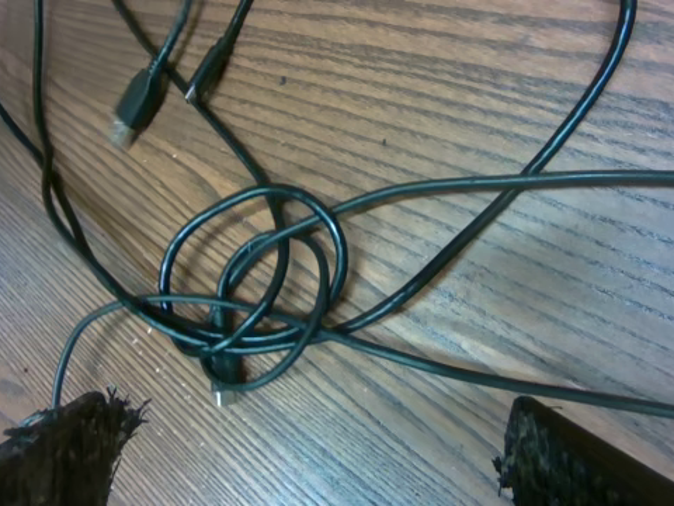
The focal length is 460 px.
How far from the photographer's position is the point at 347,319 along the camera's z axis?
18.4 centimetres

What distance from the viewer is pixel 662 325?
0.147 meters

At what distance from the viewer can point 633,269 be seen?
151 mm

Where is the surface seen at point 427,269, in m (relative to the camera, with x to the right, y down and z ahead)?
(0.034, 0.006, 0.172)

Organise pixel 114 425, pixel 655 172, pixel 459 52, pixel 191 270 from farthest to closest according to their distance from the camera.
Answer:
1. pixel 191 270
2. pixel 459 52
3. pixel 655 172
4. pixel 114 425

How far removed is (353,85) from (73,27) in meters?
0.192

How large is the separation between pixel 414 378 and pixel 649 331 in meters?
0.078

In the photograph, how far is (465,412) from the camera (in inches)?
6.51

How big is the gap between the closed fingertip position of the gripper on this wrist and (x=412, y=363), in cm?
8.3

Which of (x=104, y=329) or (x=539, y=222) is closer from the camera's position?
(x=539, y=222)

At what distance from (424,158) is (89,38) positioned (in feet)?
0.709

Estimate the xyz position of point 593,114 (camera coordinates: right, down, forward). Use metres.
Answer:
(0.088, -0.048, 0.160)

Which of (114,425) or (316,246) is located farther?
(316,246)

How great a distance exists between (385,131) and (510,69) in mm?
51

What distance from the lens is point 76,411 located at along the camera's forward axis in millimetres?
77

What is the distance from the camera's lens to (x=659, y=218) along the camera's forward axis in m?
0.150

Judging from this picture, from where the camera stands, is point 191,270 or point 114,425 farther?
point 191,270

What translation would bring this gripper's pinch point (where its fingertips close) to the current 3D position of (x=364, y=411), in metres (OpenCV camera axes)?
(0.015, 0.027, 0.084)

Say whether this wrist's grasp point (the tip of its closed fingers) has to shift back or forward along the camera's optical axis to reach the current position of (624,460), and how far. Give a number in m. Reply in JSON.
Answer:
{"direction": "back", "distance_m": 0.026}

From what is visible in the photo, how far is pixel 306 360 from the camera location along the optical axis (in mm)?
189

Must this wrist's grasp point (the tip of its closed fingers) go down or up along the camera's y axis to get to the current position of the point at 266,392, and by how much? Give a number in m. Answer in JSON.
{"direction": "down", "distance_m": 0.026}

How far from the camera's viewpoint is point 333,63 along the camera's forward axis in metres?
0.198

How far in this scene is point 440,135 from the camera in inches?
7.01

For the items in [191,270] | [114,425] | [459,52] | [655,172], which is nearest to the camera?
[114,425]

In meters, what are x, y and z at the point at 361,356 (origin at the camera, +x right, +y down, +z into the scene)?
(0.010, 0.041, 0.181)

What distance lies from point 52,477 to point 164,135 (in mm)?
192

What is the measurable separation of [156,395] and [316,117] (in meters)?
0.151
